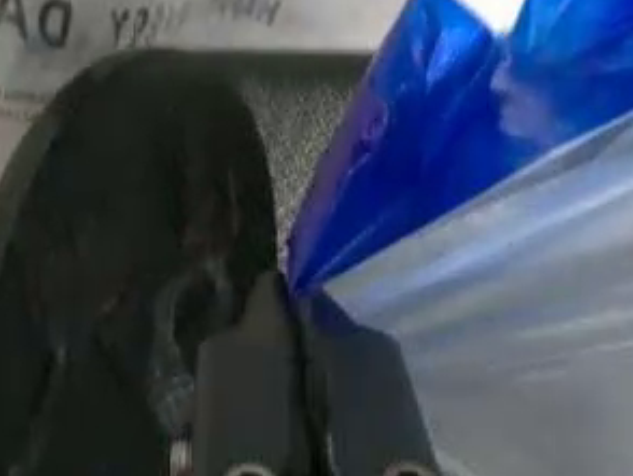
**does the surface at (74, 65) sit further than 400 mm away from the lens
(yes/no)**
No.

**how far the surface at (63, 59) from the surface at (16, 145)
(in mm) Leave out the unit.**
30

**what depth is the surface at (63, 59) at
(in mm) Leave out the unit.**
242

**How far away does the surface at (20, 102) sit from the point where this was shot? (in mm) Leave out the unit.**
238

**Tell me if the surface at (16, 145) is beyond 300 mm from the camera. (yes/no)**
No.

